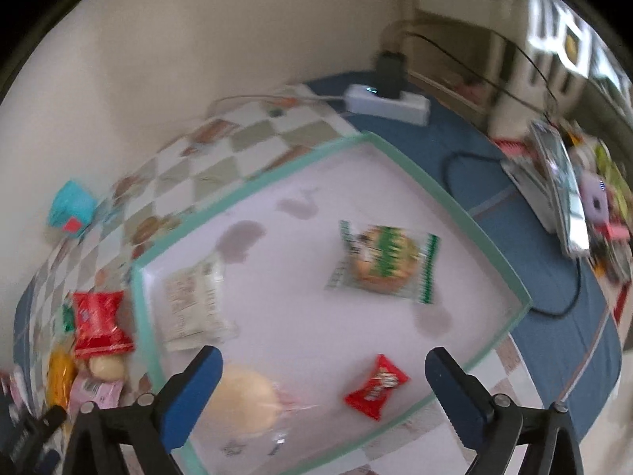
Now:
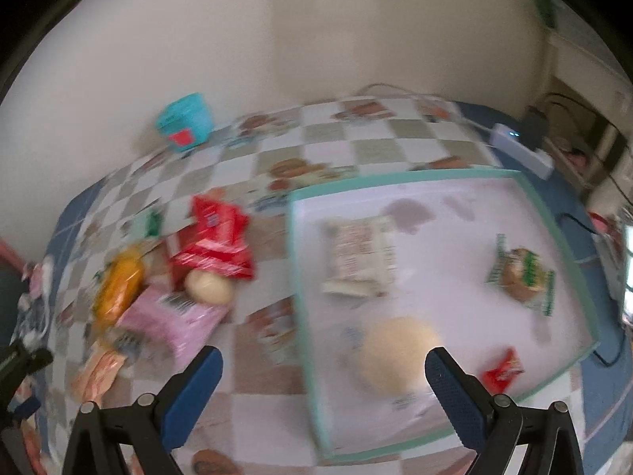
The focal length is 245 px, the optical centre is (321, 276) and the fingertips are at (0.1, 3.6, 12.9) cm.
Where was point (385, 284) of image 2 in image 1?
[212, 331]
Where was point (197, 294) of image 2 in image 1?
[99, 376]
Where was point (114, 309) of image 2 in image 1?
[63, 401]
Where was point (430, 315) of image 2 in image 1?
[270, 348]
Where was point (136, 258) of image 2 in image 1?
[62, 355]
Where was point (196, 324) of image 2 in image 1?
[108, 399]
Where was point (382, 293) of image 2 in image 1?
[215, 339]
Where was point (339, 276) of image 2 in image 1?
[174, 335]
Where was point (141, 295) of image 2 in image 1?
[73, 384]
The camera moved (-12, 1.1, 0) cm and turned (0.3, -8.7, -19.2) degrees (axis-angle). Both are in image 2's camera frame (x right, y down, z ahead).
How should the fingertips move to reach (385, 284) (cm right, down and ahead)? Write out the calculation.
Match in image 1: (212, 331)
Lens distortion: too large to triangulate
Estimated depth ≈ 19.2 cm
Right of the camera = (x − centre x) × depth ÷ focal length = (385 − 321) × 19.2 ÷ 245 = 5.0 cm
Down from the camera = (y − centre y) × depth ÷ focal length = (284 − 276) × 19.2 ÷ 245 = 0.6 cm
Offset = (right, down, depth) − fingertips = (5.0, 0.6, 19.2) − (0.1, 3.6, 12.9) = (4.9, -3.0, 6.3) cm
Between the fingers? no
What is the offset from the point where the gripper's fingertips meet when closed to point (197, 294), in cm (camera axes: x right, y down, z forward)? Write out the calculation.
Match in image 1: (99, 376)
Lens distortion: too large to triangulate
Estimated depth ≈ 19.2 cm
Right of the camera ≈ -10.7 cm
Down from the camera ≈ 1.6 cm
Offset = (right, down, depth) − fingertips = (-10.7, 1.6, 19.2) − (0.1, 3.6, 12.9) = (-10.8, -2.0, 6.3) cm
Between the fingers? no
